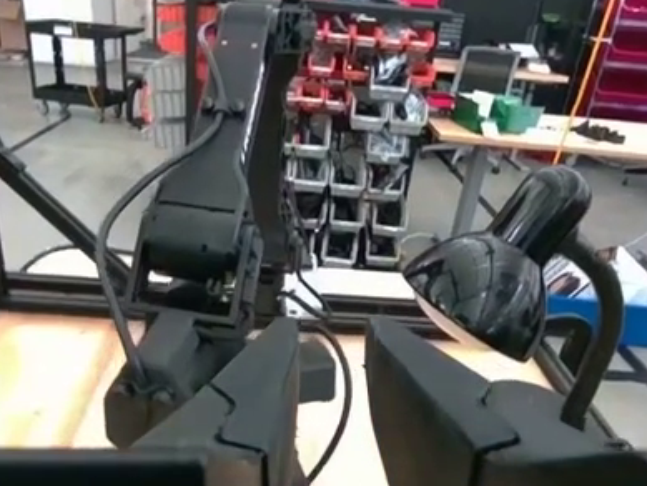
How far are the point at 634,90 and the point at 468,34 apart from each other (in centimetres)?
141.6

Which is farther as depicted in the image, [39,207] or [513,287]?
[39,207]

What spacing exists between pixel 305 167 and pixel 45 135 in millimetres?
2751

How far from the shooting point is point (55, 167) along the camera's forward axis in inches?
135.62

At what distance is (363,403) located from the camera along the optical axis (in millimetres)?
606

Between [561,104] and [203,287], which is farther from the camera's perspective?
[561,104]

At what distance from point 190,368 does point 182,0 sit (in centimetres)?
246.8

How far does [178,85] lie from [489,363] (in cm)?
229.4

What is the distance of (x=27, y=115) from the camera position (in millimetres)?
4446

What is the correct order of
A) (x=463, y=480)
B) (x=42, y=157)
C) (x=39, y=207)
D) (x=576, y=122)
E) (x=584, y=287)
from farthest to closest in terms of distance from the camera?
(x=42, y=157) → (x=576, y=122) → (x=584, y=287) → (x=39, y=207) → (x=463, y=480)

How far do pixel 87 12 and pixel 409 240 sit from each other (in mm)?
3764

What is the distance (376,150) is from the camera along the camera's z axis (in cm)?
224.6

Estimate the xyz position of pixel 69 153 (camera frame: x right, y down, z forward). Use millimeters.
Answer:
(-1829, -640, 3714)

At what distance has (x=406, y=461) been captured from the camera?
0.270 ft

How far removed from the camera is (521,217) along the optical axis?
1.485ft

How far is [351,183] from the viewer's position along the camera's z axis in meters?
2.348

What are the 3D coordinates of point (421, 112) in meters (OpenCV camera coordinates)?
(0.391, -0.528, 2.222)

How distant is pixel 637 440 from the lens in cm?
185.1

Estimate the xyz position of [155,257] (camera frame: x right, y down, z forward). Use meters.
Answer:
(-0.113, 0.009, 0.353)

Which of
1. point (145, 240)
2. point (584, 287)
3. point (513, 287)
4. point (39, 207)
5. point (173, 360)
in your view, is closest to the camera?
point (173, 360)

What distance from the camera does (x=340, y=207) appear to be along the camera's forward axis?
2436 mm

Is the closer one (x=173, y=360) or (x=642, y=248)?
(x=173, y=360)

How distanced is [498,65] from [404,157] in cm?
231.6
